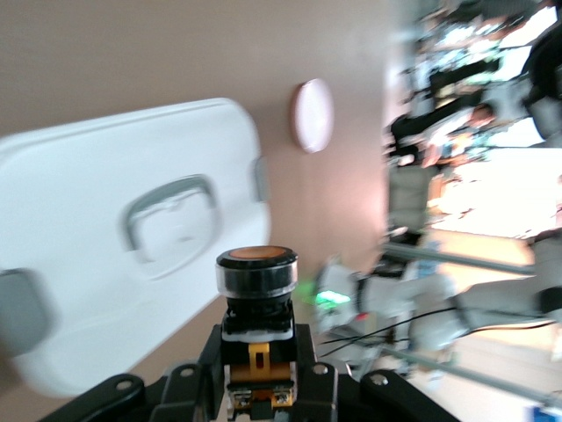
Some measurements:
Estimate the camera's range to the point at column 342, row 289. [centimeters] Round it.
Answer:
Roughly 103 cm.
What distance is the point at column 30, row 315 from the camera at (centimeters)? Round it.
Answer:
I'd say 26 cm.
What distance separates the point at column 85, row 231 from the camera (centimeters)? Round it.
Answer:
Approximately 29 cm.
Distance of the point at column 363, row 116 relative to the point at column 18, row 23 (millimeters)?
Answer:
1103 mm or so.
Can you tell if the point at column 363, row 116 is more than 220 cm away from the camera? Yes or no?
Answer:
no
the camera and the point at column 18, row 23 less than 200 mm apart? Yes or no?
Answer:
no
